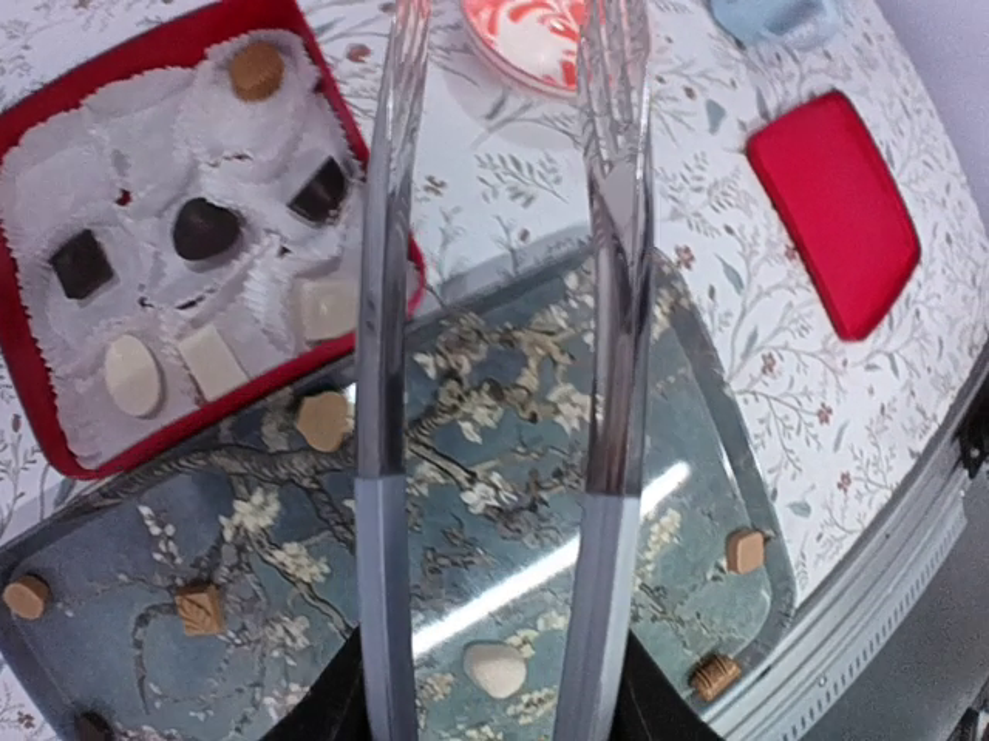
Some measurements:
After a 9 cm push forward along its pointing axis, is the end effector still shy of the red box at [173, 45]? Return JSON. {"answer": true}
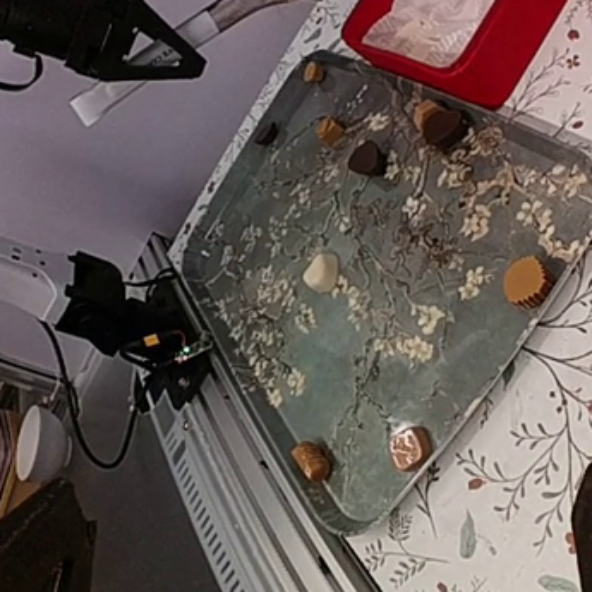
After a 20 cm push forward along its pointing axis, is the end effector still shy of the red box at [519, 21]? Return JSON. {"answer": true}
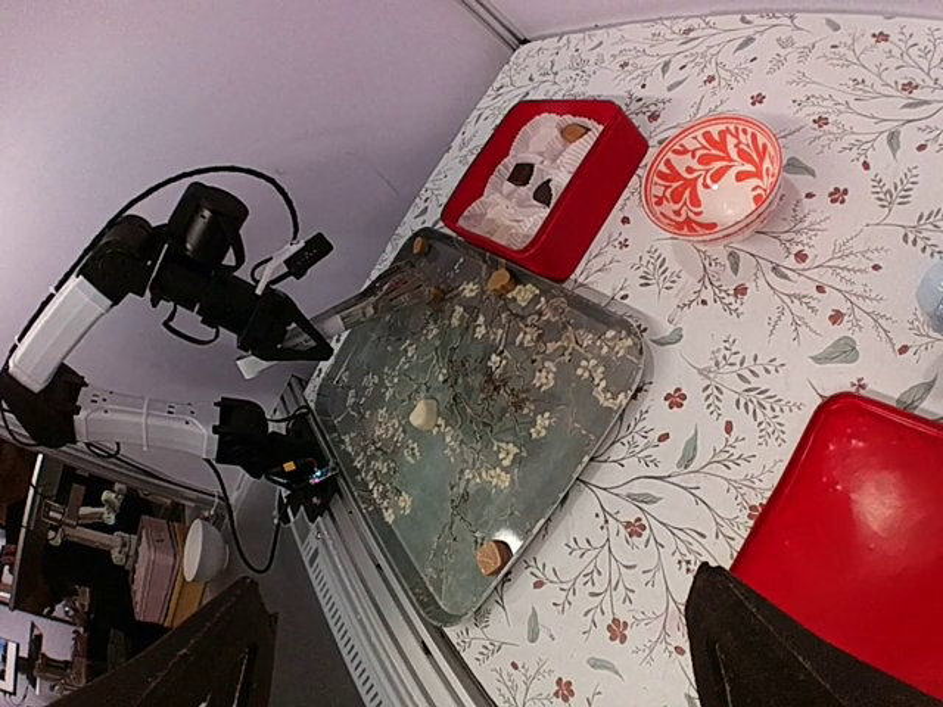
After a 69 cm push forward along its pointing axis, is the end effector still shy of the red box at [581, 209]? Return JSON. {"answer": false}
